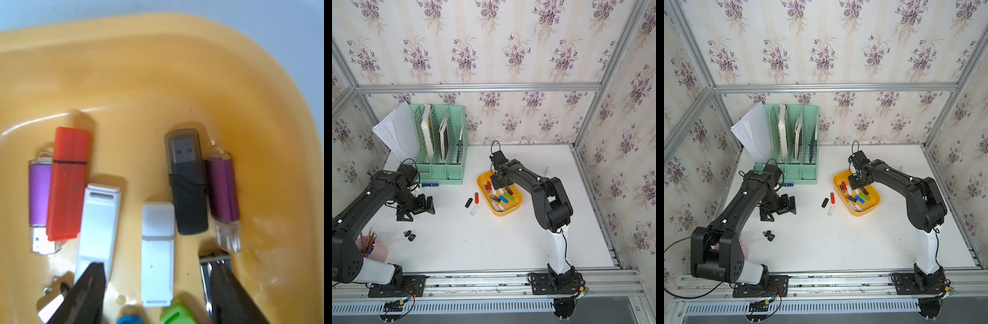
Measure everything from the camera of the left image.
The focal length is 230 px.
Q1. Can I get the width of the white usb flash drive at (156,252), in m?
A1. 0.018

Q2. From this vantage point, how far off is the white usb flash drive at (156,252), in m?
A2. 0.125

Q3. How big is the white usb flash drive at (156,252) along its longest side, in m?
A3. 0.056

